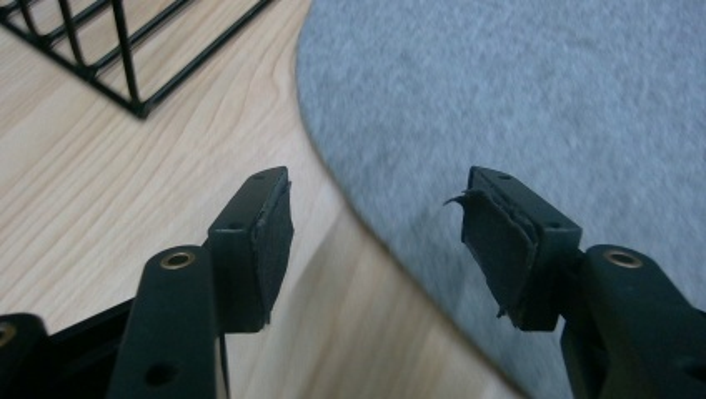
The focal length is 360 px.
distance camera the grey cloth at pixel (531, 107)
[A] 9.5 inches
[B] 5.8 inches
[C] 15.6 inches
[B]
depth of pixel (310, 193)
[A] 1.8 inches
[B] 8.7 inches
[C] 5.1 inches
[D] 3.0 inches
[C]
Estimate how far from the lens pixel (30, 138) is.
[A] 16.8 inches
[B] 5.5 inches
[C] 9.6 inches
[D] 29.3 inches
[B]
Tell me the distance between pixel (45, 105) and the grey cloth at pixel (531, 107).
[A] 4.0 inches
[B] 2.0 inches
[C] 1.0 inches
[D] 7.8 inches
[D]
